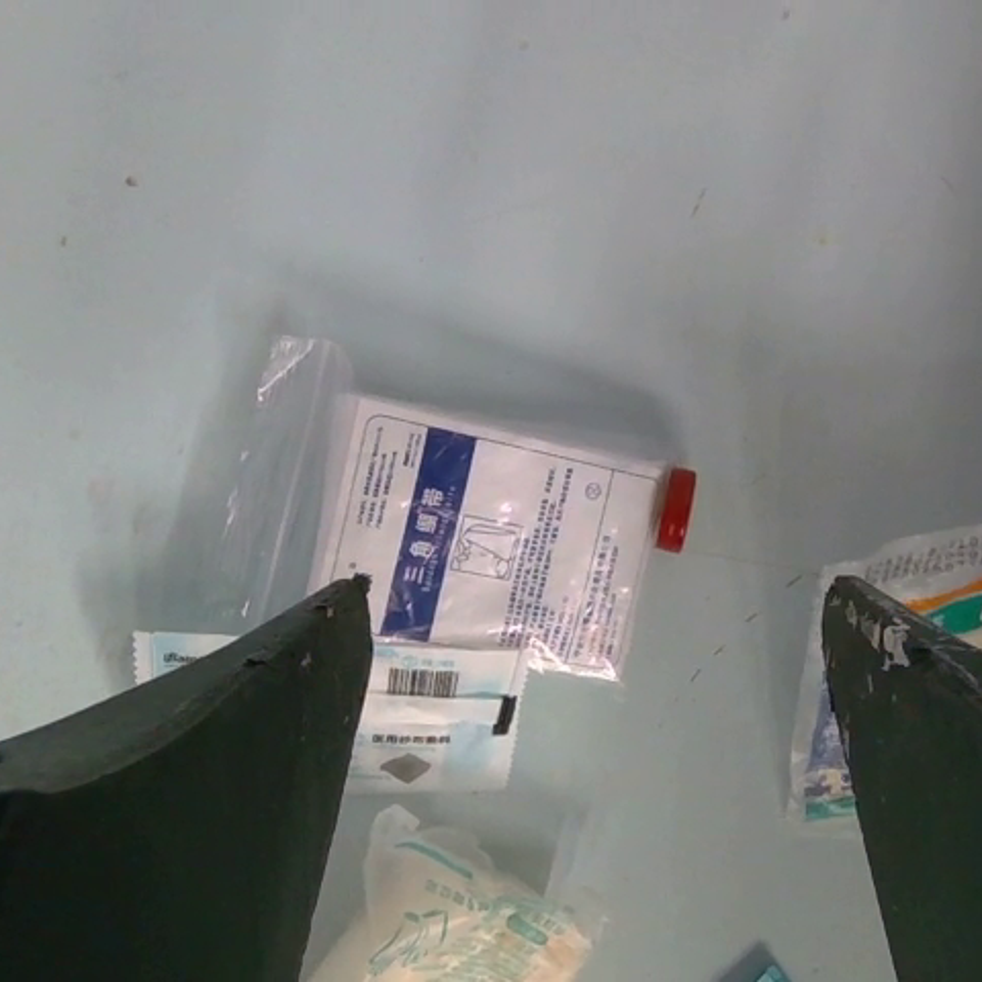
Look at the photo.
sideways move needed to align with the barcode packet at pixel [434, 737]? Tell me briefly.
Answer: From here, 48 mm left.
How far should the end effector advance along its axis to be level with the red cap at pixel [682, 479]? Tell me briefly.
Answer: About 92 mm.
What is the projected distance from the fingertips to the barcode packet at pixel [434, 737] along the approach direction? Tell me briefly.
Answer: Close to 31 mm.
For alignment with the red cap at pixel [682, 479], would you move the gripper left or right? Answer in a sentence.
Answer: I'd say right.
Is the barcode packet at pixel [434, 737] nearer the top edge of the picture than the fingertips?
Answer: No.
